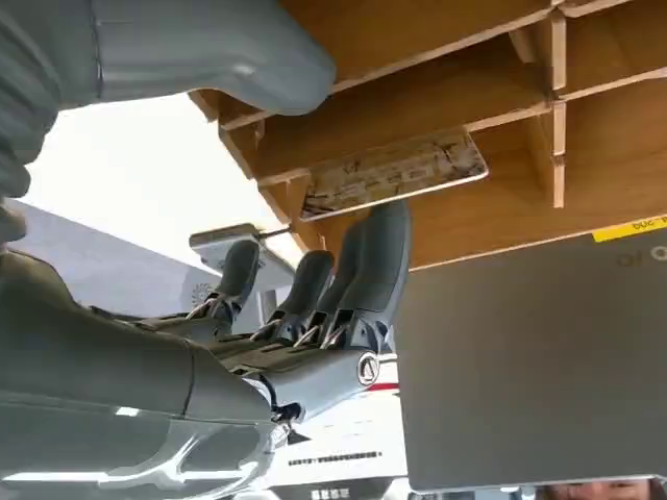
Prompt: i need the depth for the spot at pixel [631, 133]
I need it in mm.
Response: 178 millimetres from the camera.

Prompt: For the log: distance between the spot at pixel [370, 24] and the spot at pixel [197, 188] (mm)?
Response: roughly 287 millimetres

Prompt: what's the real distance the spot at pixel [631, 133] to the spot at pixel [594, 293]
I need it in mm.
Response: 132 millimetres

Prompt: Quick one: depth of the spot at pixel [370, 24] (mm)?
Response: 139 millimetres.

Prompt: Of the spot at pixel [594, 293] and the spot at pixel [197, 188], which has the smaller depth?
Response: The nearer one is the spot at pixel [594, 293].

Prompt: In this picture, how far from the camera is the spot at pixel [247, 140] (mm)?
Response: Somewhere near 162 millimetres.

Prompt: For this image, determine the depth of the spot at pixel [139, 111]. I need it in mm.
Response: The depth is 295 millimetres.

